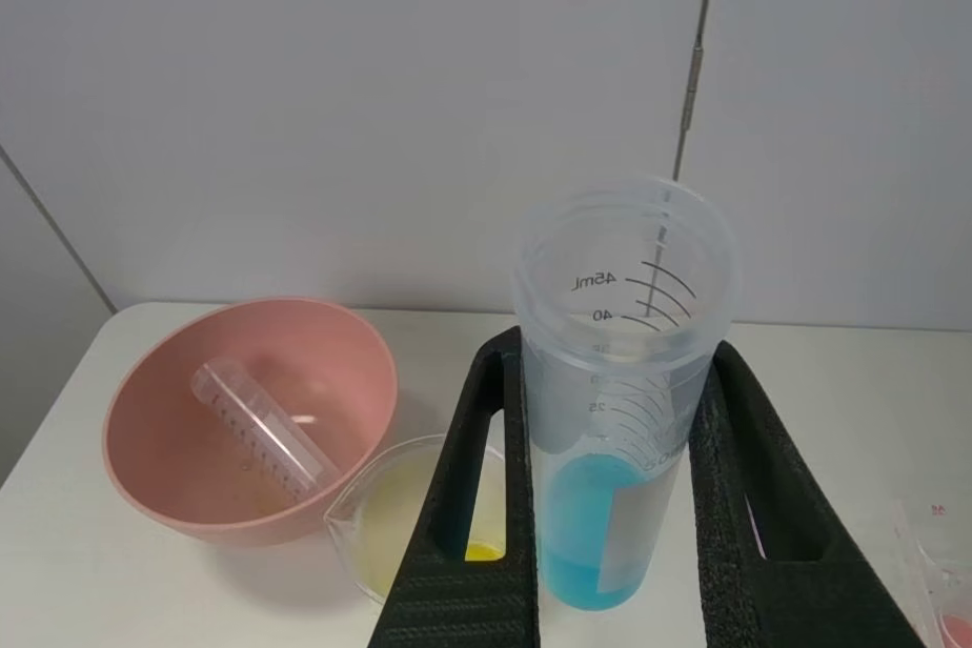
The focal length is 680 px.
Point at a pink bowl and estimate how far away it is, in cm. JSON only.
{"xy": [312, 350], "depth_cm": 41.9}
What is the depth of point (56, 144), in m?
0.39
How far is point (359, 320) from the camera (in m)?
0.39
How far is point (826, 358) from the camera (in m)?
0.47
